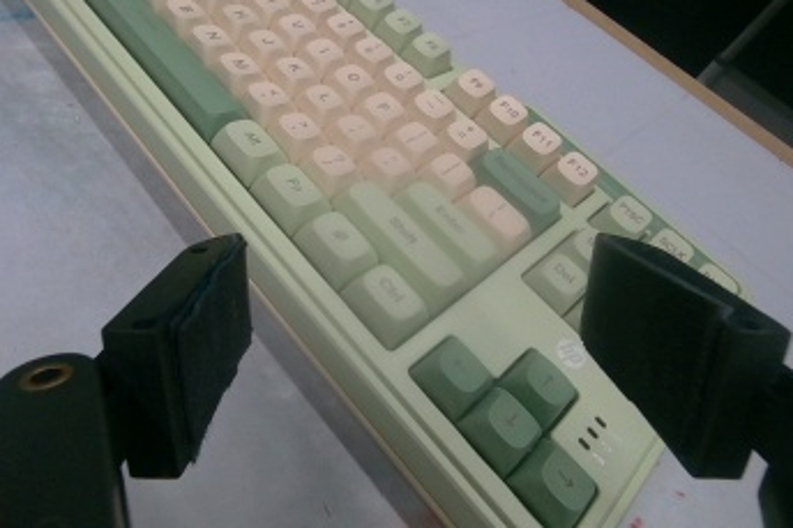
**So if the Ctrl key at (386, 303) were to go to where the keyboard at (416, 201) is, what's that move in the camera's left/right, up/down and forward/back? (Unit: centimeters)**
Right: 1.1 centimetres, then up: 3.2 centimetres, then forward: 2.7 centimetres.

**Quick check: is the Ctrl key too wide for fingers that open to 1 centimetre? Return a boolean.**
True

